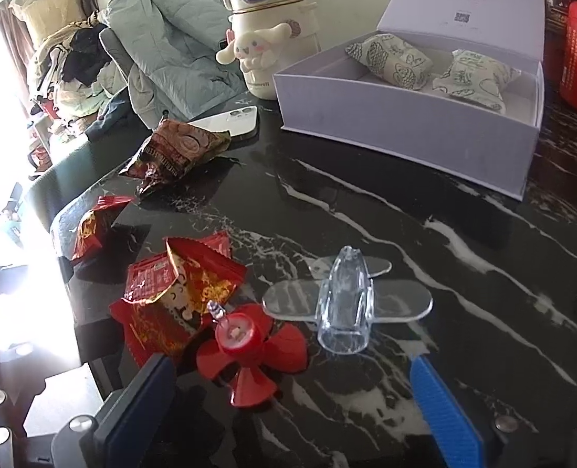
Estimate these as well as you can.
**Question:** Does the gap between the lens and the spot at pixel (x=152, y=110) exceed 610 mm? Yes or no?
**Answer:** yes

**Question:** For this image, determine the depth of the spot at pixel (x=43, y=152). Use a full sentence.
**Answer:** Relative to the camera, the spot at pixel (x=43, y=152) sits at a depth of 2214 mm.

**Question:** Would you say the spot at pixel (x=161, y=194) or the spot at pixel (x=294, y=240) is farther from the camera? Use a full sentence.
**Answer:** Given the spot at pixel (x=161, y=194) and the spot at pixel (x=294, y=240), the farther one from the lens is the spot at pixel (x=161, y=194).

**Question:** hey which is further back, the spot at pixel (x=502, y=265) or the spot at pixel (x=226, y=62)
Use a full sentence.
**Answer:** Between the spot at pixel (x=502, y=265) and the spot at pixel (x=226, y=62), the greater distance from the camera belongs to the spot at pixel (x=226, y=62).

